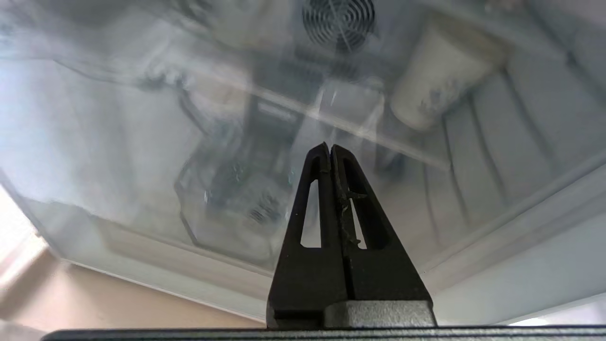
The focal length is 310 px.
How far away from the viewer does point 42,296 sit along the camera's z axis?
0.978 ft

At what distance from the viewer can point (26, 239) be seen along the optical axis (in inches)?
12.08

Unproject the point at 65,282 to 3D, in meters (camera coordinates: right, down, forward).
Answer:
(-0.243, 0.114, 0.310)

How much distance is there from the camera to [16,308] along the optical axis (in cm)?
28.7

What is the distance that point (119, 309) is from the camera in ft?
1.017

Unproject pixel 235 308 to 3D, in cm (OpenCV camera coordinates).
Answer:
(-7.3, 14.7, 32.5)

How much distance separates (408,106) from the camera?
0.947 ft

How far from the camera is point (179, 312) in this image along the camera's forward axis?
323 millimetres

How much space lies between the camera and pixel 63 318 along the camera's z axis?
0.293 m

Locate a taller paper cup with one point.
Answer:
(438,78)

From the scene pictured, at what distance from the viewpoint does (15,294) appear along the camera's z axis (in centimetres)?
28.9
